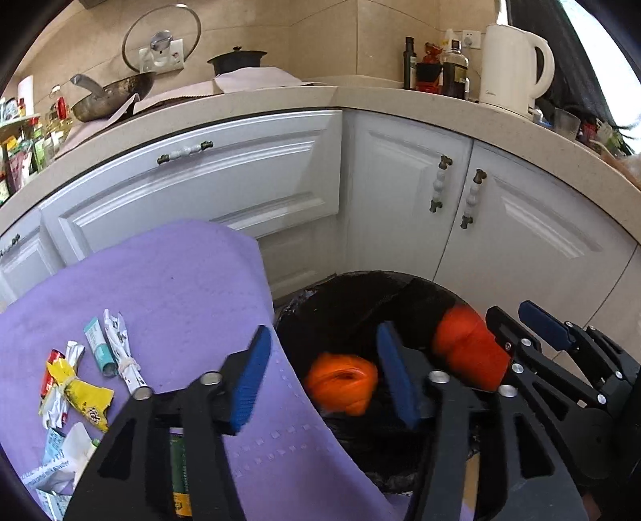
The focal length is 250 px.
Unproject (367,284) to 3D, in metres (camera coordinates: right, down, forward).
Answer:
(0.061, 0.022, 0.342)

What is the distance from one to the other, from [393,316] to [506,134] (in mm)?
336

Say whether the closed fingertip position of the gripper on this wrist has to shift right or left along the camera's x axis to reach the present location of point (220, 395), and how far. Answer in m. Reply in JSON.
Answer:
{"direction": "left", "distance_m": 0.034}

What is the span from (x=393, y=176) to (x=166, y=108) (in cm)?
53.3

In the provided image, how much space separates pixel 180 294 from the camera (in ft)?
0.66

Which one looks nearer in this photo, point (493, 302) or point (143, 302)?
point (143, 302)

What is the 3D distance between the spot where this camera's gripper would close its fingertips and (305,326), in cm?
18.3

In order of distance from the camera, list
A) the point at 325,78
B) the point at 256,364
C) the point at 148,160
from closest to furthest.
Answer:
the point at 256,364
the point at 148,160
the point at 325,78

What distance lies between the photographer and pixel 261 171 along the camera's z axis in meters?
0.53

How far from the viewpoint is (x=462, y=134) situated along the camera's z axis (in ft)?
1.08

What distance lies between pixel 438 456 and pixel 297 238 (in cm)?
74.7

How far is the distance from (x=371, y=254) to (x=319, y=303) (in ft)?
1.41

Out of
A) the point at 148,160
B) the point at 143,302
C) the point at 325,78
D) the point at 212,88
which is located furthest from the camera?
the point at 325,78

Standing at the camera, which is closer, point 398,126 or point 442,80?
point 398,126

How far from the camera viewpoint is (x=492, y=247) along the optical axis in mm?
374

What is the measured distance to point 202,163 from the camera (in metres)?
0.44

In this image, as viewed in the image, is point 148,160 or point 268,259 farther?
point 268,259

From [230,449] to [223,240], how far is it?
0.768 ft

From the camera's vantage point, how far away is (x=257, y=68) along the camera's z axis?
22.02 inches

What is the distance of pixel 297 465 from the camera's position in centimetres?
10.4

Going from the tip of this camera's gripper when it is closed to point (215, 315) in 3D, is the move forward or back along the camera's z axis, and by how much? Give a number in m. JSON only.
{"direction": "forward", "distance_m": 0.054}

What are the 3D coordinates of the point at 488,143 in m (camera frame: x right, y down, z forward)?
(0.268, -0.205, 0.295)

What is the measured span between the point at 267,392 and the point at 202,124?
52.1 centimetres

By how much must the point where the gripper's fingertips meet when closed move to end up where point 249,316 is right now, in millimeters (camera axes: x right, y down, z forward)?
(-59, 2, 56)

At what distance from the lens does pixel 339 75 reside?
2.112ft

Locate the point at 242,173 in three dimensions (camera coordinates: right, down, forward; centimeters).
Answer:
(-18.2, -21.5, 50.2)

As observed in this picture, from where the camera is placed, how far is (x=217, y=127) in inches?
16.09
